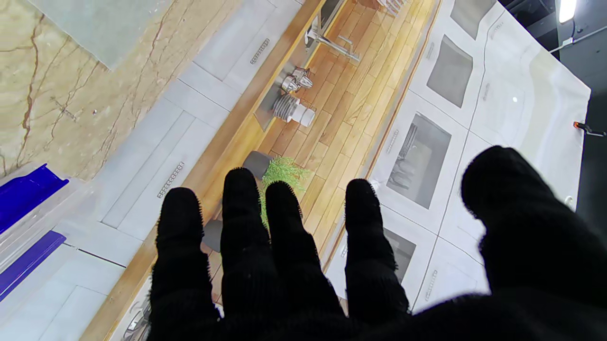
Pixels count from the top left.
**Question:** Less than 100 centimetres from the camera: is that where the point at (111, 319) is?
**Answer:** Yes

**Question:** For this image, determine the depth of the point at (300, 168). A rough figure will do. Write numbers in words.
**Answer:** Fifty-eight centimetres

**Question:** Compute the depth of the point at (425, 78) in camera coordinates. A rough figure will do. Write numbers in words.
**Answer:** Seventy-three centimetres

